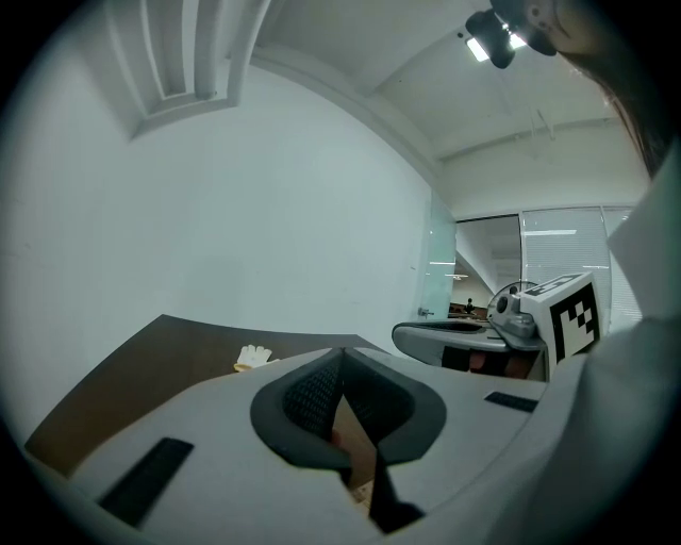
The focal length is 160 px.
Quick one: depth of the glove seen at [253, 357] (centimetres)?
Close to 51.9 cm.
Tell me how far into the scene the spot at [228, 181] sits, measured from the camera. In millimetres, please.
Around 680 mm.
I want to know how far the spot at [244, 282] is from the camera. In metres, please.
0.767 m from the camera.
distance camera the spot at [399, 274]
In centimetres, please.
Estimated at 145.7 cm.
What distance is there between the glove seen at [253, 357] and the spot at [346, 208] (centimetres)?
I get 103.5 cm.
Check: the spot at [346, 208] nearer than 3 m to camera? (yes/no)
yes
